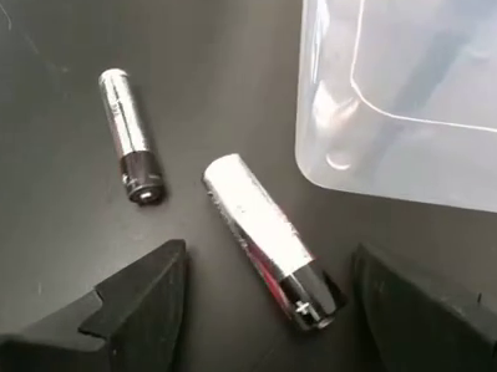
[INFO] wrist-cam end effector alignment to the whitish-silver battery: left 0.2cm and up 1.0cm
